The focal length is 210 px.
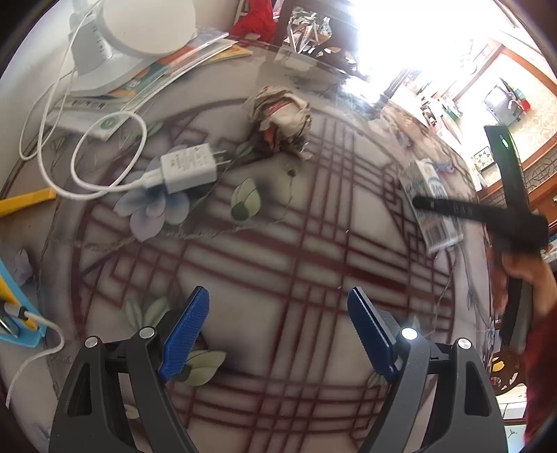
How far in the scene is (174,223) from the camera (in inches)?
5.96

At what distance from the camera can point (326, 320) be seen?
157mm

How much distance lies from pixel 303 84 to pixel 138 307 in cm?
36.4

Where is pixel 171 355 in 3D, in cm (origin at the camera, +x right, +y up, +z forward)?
(-4.1, -4.6, 6.5)

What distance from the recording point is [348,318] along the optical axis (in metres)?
0.16

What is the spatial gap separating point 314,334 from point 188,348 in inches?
3.97

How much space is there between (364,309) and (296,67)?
1.355 feet

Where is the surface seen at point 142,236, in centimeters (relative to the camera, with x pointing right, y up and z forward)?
(-10.4, -0.1, 14.0)

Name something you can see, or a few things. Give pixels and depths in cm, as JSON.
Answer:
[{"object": "white charger", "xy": [188, 168], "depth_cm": 14.9}, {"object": "carton", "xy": [436, 231], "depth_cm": 19.3}]

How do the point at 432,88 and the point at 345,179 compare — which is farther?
the point at 432,88

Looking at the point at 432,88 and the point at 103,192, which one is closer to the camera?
the point at 103,192

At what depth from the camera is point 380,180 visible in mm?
240

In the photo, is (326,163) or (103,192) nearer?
(103,192)

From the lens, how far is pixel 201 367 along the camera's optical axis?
0.393ft

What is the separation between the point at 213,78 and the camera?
234 millimetres

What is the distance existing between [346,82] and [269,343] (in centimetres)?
46.7

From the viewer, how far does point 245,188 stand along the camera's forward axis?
18.0 centimetres

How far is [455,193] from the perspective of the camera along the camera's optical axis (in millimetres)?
318
